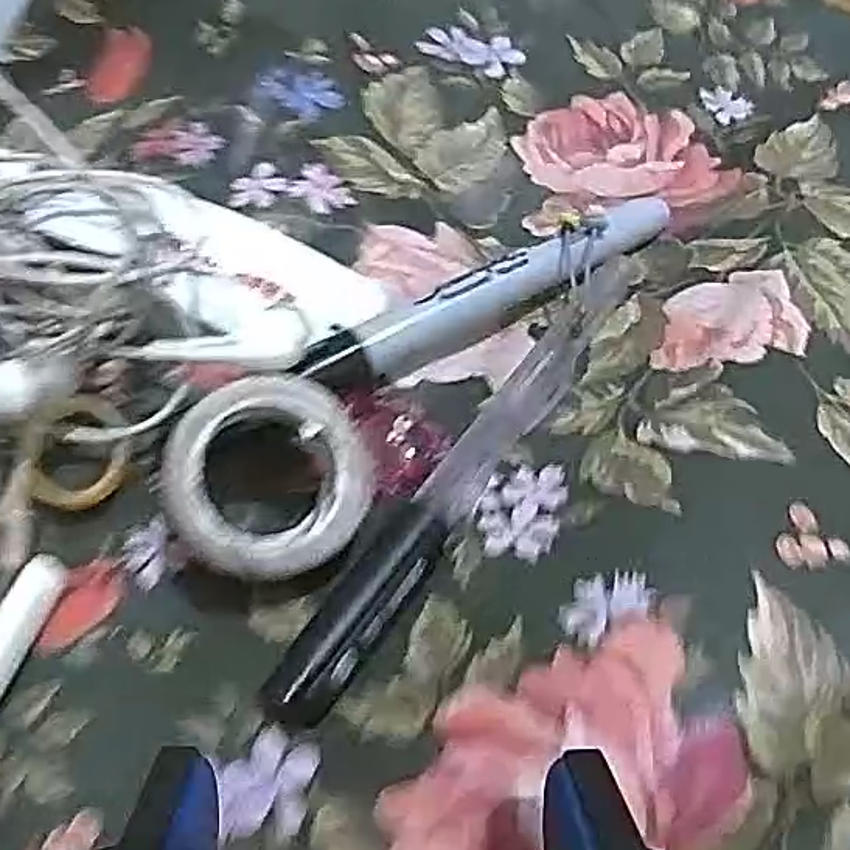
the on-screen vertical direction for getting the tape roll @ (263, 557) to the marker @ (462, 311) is up
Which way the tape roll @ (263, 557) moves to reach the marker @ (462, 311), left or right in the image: right.
